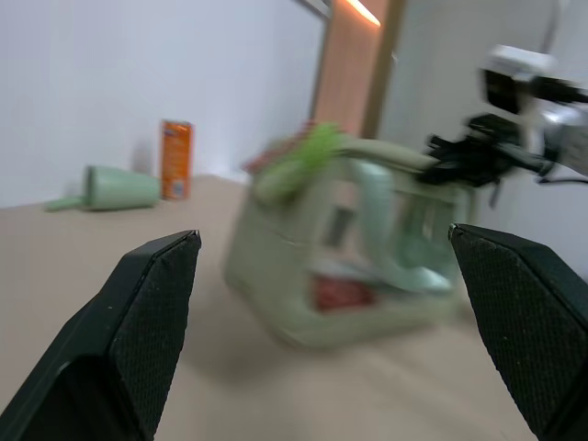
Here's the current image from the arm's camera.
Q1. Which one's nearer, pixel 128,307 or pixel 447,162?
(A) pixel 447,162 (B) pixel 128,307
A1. B

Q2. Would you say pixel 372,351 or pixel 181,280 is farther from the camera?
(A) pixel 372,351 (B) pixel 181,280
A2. A

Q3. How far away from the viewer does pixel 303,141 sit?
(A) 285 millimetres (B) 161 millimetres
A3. A

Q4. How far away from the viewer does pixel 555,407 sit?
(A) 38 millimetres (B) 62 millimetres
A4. B

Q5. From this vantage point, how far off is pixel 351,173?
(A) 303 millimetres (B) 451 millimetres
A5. A

